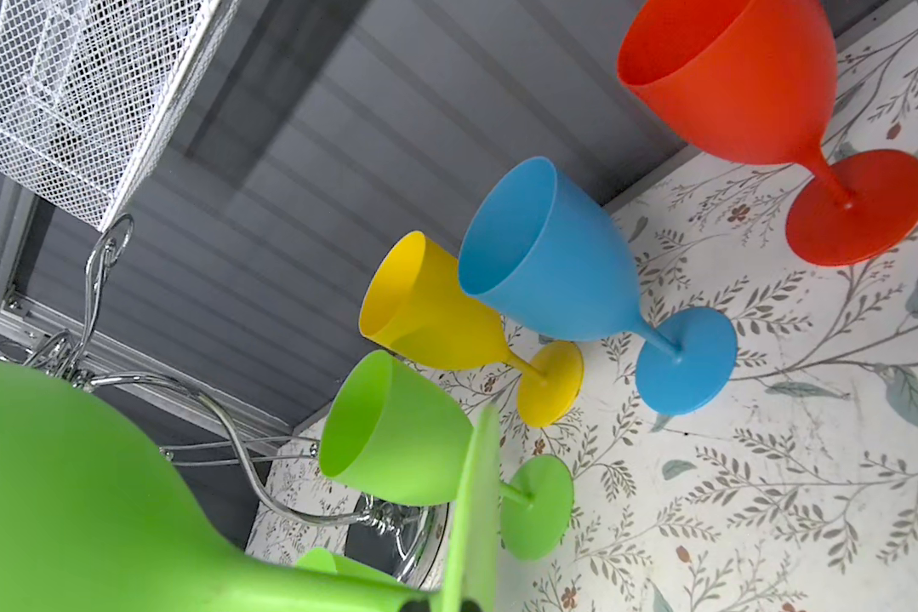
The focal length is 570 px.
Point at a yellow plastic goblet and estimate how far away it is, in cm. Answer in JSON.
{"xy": [424, 320], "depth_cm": 39.2}
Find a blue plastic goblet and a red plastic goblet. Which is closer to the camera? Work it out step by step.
Blue plastic goblet: at (549, 266), depth ≈ 29.1 cm
Red plastic goblet: at (730, 43), depth ≈ 24.1 cm
Compare the depths: 24.1 < 29.1
Answer: red plastic goblet
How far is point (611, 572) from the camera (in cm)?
35.8
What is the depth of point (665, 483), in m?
0.357
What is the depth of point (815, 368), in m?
0.315
